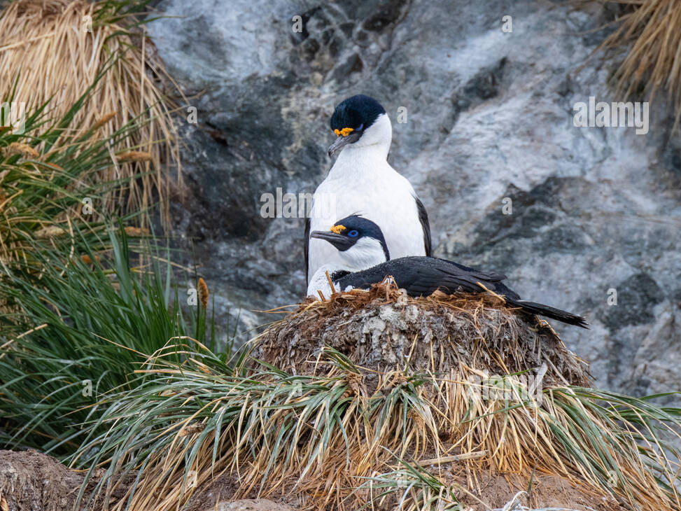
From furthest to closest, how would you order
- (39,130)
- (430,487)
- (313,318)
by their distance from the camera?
(39,130) > (313,318) > (430,487)

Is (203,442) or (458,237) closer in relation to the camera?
(203,442)

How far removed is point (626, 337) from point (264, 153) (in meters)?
2.83

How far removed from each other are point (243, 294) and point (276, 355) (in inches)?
101

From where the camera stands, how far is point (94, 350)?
4.99m

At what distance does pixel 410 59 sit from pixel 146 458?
449 centimetres

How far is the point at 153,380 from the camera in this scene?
4288mm

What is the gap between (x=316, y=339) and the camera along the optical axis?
4.27m

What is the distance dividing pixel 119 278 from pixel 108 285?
0.51ft

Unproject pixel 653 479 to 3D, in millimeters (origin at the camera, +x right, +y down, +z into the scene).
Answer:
(1233, 884, 4047)

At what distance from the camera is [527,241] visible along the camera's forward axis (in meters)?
7.01

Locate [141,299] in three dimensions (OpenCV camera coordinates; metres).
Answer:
(-1.02, 0.22, 5.11)

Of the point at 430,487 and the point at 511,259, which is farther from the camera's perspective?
the point at 511,259

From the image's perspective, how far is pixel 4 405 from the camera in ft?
16.6

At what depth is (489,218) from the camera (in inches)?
279

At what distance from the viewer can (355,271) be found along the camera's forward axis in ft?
16.3

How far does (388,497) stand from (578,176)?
4.07m

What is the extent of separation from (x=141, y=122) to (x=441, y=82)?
2240 mm

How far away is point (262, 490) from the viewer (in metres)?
3.76

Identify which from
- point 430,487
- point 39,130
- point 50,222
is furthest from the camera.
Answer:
point 39,130

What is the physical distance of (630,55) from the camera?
23.3 feet

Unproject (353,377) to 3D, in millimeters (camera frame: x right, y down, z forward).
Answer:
(49, 482, 3992)

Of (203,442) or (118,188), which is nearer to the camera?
(203,442)
